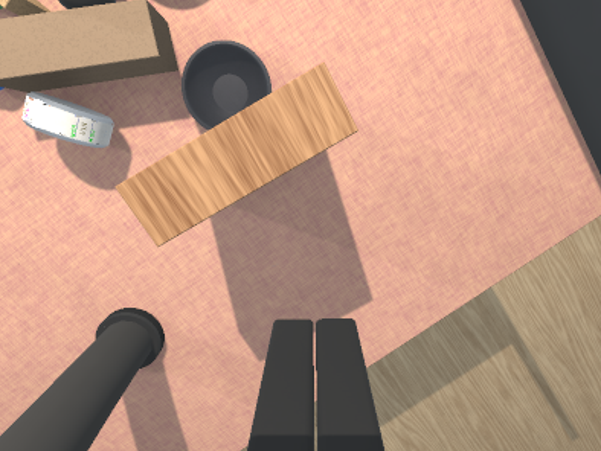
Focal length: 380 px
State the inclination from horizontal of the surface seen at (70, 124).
28 deg.
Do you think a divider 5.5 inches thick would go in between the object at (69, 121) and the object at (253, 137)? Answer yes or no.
No.
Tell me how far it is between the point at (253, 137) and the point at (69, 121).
10.6 inches.
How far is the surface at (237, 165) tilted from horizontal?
0 deg.
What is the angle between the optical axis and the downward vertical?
11 deg.
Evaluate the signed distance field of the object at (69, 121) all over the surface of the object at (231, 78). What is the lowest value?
3.4 inches.
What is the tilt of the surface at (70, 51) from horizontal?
0 deg.
